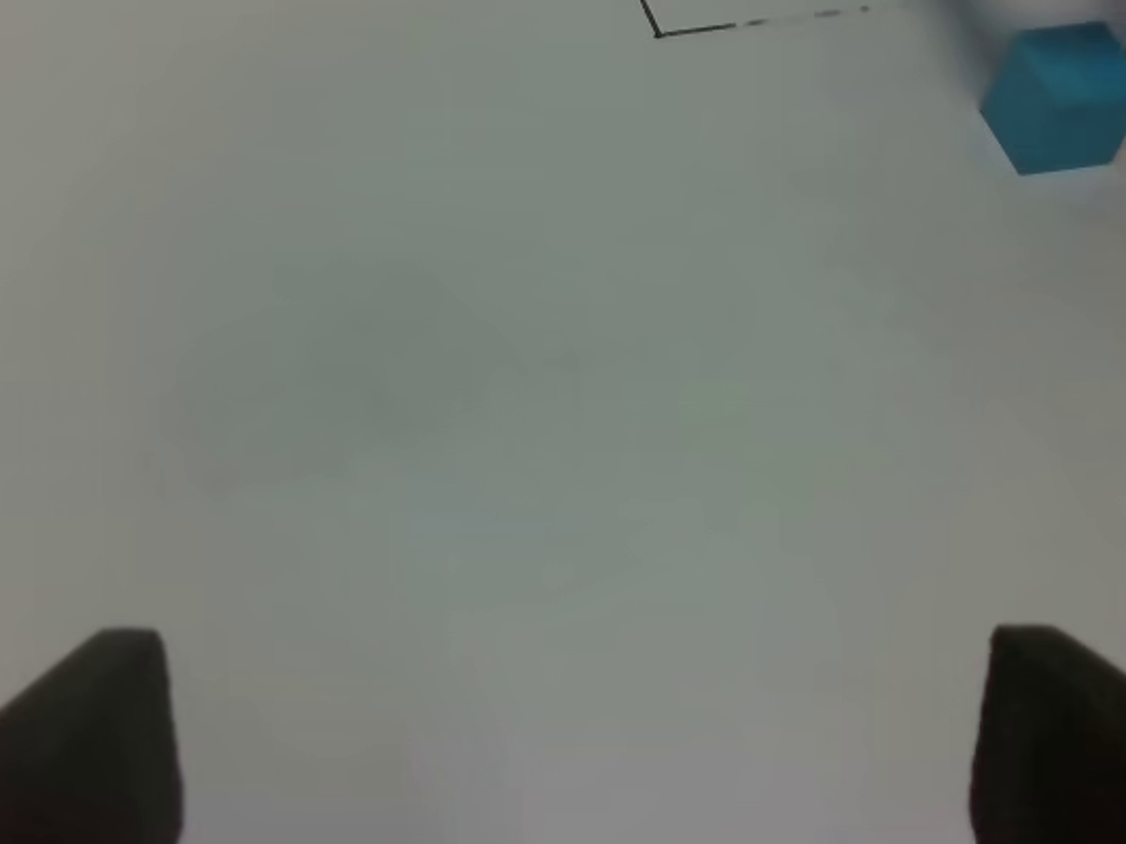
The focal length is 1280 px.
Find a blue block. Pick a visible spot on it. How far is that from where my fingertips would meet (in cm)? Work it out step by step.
Where the fingertips would meet: at (589, 669), depth: about 12.4 cm
Blue block: at (1067, 94), depth: about 46.3 cm
Forward = object depth - fingertip depth = 46.3 - 12.4 = 33.9 cm
Right of the fingertips: about 18.0 cm
Down from the fingertips: about -12.3 cm
Distance = sqrt(forward^2 + right^2 + down^2) = sqrt(33.9^2 + 18.0^2 + (-12.3)^2) = 40.3 cm
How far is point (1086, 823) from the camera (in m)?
0.095
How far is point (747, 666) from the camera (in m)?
0.361
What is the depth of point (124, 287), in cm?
42.7
